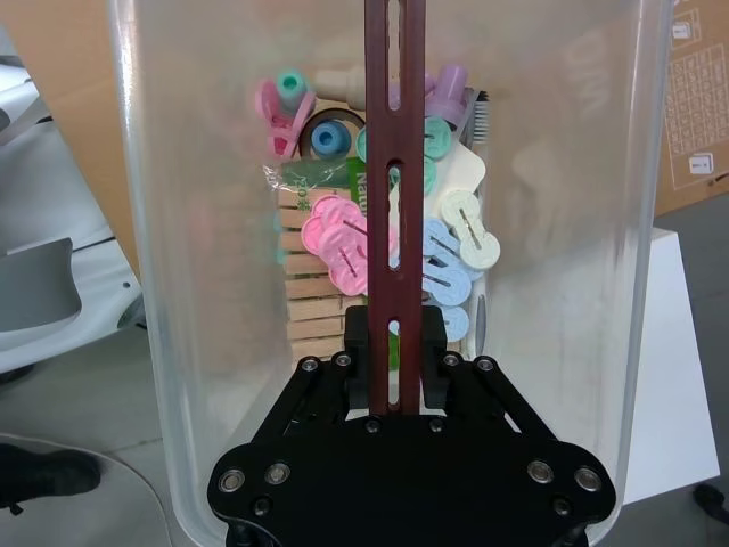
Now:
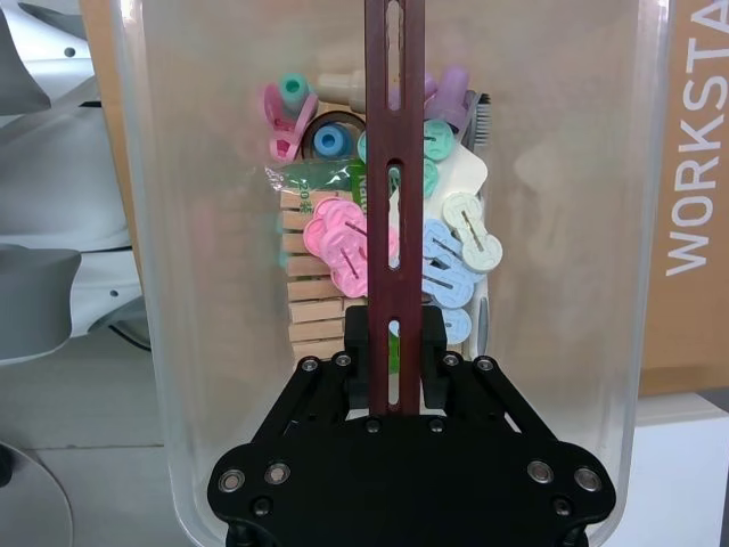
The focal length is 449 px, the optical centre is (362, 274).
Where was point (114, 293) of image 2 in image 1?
[126, 285]
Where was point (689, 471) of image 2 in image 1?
[646, 292]
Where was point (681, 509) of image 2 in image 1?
[649, 331]
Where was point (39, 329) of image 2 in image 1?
[48, 303]
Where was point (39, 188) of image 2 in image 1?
[29, 202]
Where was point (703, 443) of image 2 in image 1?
[651, 263]
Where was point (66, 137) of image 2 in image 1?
[37, 151]
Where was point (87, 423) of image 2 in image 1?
[149, 419]
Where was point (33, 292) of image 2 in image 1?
[33, 272]
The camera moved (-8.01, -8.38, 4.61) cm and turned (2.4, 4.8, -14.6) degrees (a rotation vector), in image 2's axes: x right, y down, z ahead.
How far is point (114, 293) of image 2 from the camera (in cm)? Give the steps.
Match in image 1: (126, 285)
Lens distortion: small
With the camera's turn undone = (126, 285) rotated by (-2.4, -4.8, 14.6) degrees = (79, 237)
Shift in y = 237 − 293 = -56 px
Pixels from centre = 237 − 274 = -37 px
Depth = (focal length × move down − pixels from centre × move ahead) / shift = (449 × (-8.38) − (-37) × 4.61) / (-56) = (-3762.62 − (-170.57)) / (-56) = -3592.05 / (-56) = 64.1 cm
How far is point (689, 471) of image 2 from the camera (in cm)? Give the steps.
Match in image 1: (646, 292)
Lens distortion: small
With the camera's turn undone = (646, 292) rotated by (-2.4, -4.8, 14.6) degrees = (582, 373)
Shift in x = 582 − 689 = -107 px
Pixels from centre = 582 − 362 = 220 px
Depth = (focal length × move right − pixels from centre × move ahead) / shift = (449 × (-8.01) − 220 × 4.61) / (-107) = (-3596.49 − 1014.2) / (-107) = -4610.69 / (-107) = 43.1 cm
